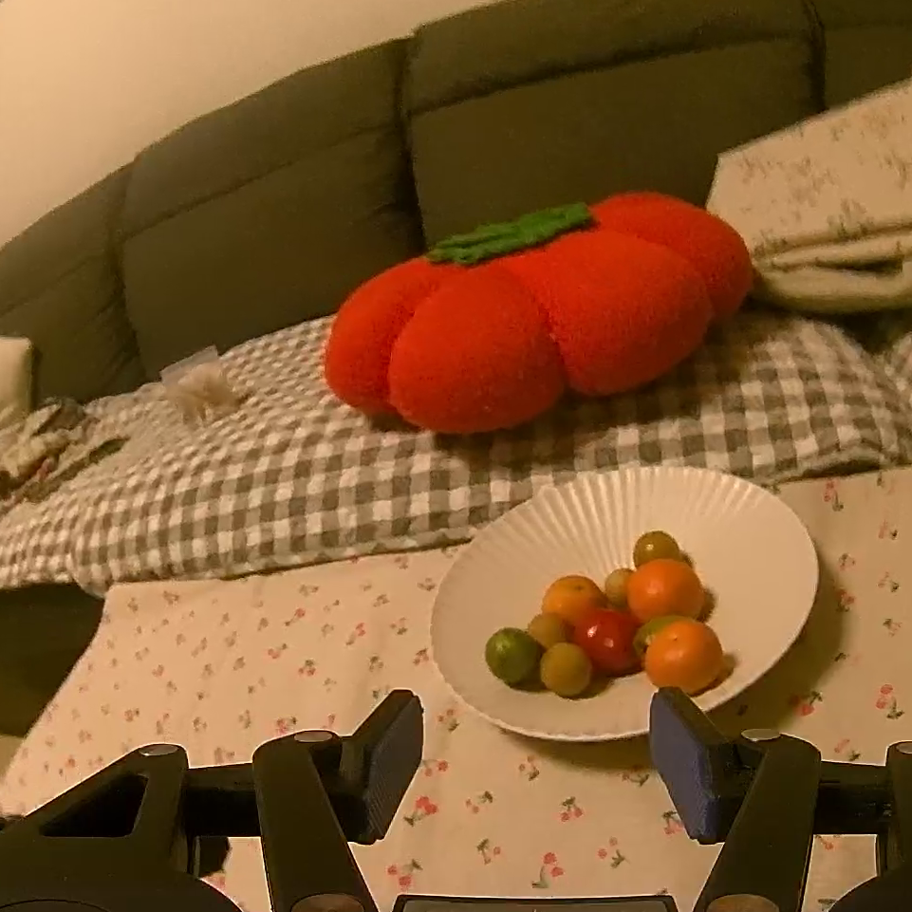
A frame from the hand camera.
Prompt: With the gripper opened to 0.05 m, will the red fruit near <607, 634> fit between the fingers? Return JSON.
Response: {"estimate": true}

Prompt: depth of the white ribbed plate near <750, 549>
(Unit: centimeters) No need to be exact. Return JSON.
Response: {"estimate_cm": 39}

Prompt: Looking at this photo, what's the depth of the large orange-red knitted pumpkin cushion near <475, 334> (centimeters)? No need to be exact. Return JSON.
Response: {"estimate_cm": 47}

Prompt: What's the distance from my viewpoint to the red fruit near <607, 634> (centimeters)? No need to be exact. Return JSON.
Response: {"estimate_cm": 36}

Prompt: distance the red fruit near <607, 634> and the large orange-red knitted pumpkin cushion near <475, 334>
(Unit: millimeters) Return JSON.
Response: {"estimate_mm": 230}

